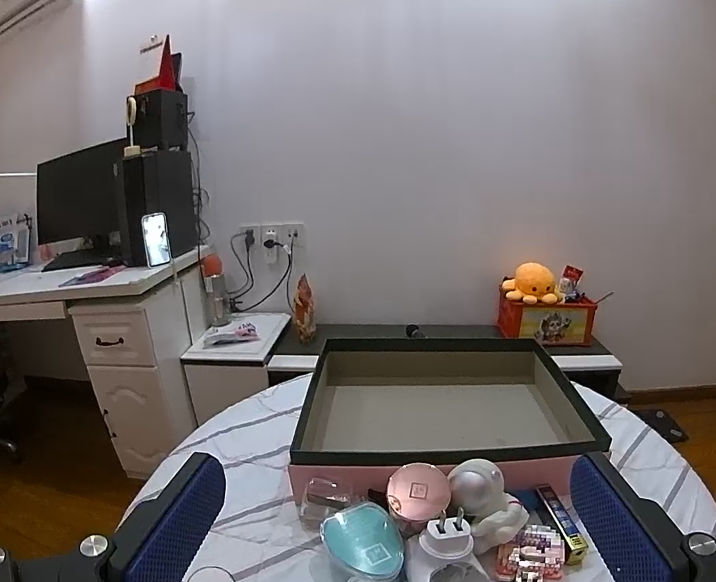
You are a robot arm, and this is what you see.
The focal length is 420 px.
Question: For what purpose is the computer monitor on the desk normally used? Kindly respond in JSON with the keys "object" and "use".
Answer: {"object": "computer monitor", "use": "displaying visual output from a computer"}

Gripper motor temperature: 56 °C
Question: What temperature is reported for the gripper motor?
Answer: The reported gripper motor temperature is 56 °C.

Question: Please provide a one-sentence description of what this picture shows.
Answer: The picture shows an indoor room in which a round, marble-patterned table holds an open box and several small items, with a desk and low cabinets along the wall behind it.

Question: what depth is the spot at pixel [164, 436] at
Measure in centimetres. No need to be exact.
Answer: Approx. 121 cm

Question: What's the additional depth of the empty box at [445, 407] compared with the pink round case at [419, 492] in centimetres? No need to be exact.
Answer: Approx. 20 cm

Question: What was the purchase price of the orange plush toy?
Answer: The price of the plush toy cannot be determined from the photo.

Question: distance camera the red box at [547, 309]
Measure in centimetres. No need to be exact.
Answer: Approx. 133 cm

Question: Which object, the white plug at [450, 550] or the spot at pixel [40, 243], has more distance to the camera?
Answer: The spot at pixel [40, 243]

